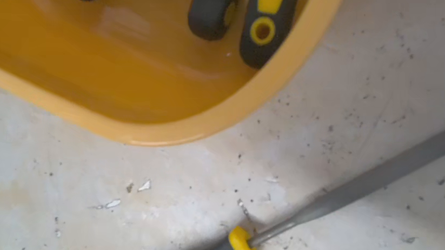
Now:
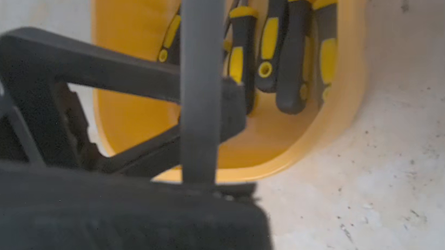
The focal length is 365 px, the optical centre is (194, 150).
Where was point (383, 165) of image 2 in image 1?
[295, 131]
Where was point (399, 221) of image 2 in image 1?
[307, 200]
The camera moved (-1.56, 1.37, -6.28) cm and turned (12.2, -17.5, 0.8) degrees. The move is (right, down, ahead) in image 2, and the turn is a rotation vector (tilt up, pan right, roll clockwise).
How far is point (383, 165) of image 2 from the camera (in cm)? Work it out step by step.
Match in image 1: (295, 131)
Lens distortion: small
Corrected for the turn = (295, 131) rotated by (-12.2, 17.5, -0.8) degrees = (434, 210)
Parallax in x = 434 - 383 = 51 px
Pixels from centre = 434 - 194 = 240 px
Depth = (focal length × move right - pixels from centre × move ahead) / parallax = (365 × (-1.56) - 240 × (-6.28)) / 51 = (-569.4 - (-1507.2)) / 51 = 937.8 / 51 = 18.4 cm
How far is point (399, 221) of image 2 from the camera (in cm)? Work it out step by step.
Match in image 1: (307, 200)
Lens distortion: small, but non-square pixels can throw off triangulation
Depth ≈ 18.3 cm
